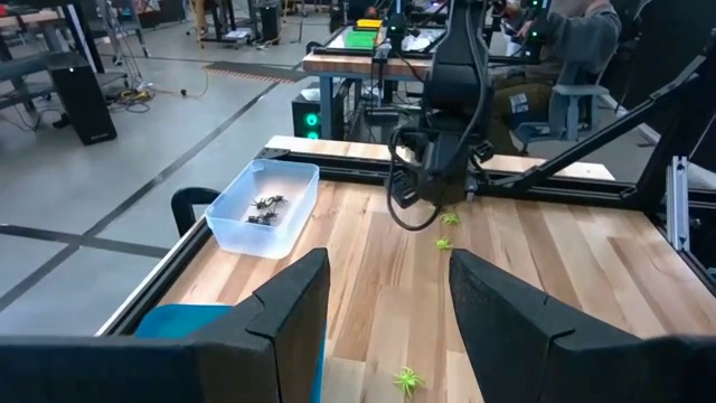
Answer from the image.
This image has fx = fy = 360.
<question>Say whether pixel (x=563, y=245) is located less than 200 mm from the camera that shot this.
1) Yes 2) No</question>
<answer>2</answer>
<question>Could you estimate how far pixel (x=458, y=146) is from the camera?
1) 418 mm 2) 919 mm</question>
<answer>1</answer>
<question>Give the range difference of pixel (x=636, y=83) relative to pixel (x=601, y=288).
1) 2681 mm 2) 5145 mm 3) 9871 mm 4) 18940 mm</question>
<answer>1</answer>
